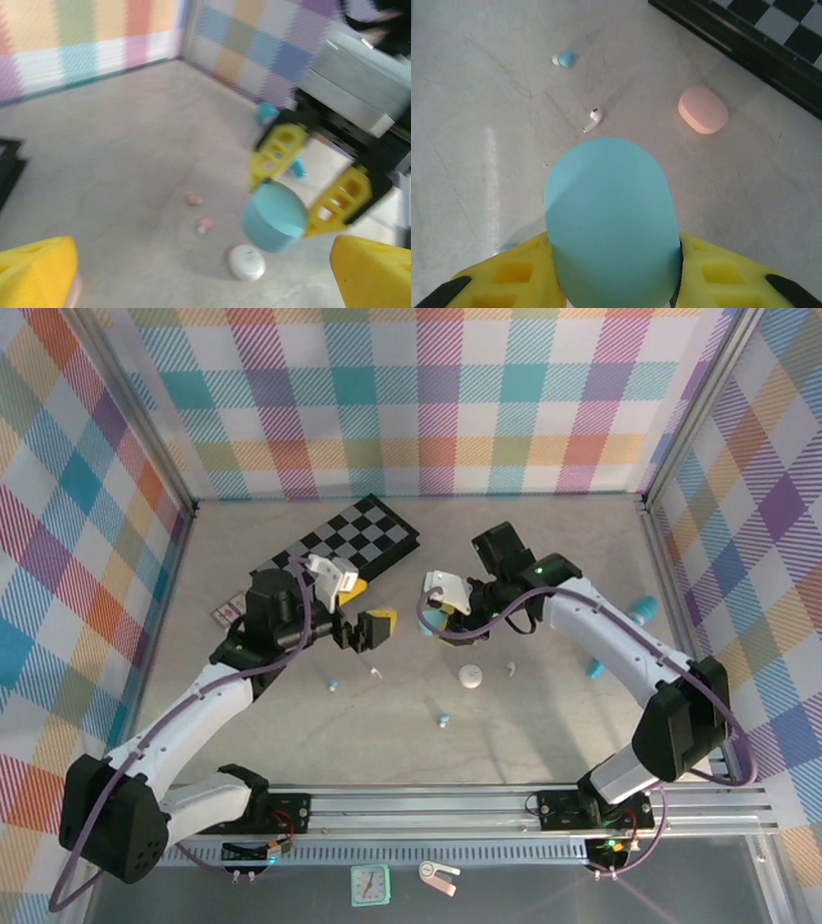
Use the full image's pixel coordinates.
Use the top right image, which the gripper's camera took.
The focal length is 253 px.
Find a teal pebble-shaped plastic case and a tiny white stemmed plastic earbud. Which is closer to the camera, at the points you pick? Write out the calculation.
Teal pebble-shaped plastic case: at (610, 218), depth ~ 7.6 cm
Tiny white stemmed plastic earbud: at (594, 120), depth ~ 29.8 cm
Comparison: 7.6 < 29.8
Answer: teal pebble-shaped plastic case
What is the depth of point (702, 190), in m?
0.286
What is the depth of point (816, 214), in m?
0.282
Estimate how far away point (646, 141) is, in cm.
29.9
